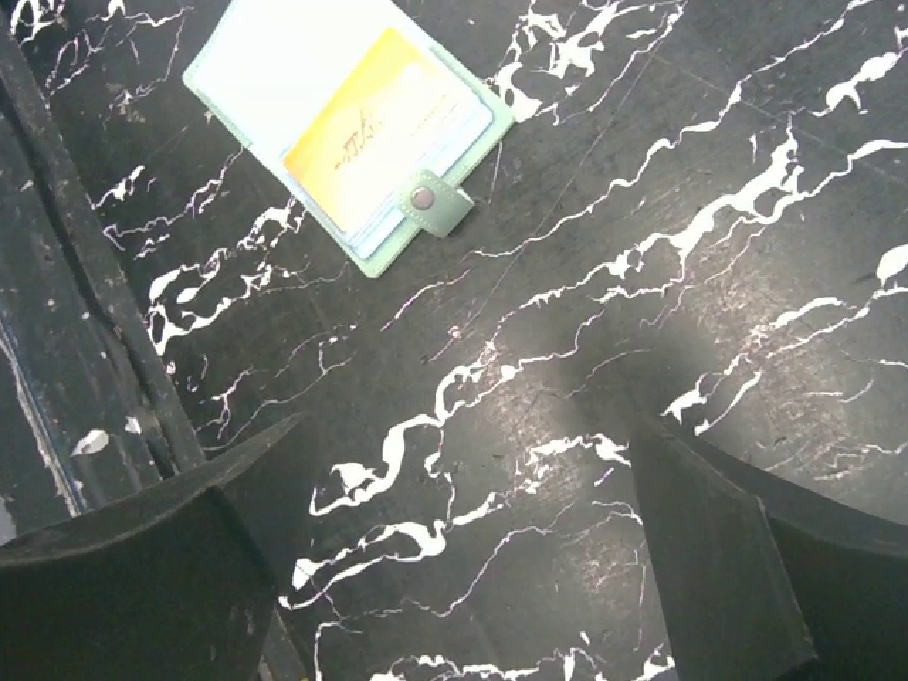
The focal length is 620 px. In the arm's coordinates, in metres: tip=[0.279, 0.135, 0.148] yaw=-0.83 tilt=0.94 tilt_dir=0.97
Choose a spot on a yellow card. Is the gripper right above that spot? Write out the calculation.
Yellow card: at (373, 131)
Going straight down, the gripper lands at: (562, 396)
Gap right in the picture: about -0.086 m
Gap up in the picture: about 0.126 m
Picture right, in the arm's axes = (cos(yaw), sin(yaw)) = (cos(-0.83), sin(-0.83)) = (0.675, -0.738)
Picture up, in the arm's axes = (-sin(yaw), cos(yaw)) = (0.738, 0.675)
Move = gap right * picture right + gap up * picture up = -0.086 * (0.675, -0.738) + 0.126 * (0.738, 0.675) = (0.035, 0.149) m
Goal = tip + move = (0.279, 0.135) + (0.035, 0.149) = (0.314, 0.284) m
Length of the move = sqrt(0.035^2 + 0.149^2) = 0.153 m
Lined up (within 0.02 m)? 0.153 >= 0.02, so no
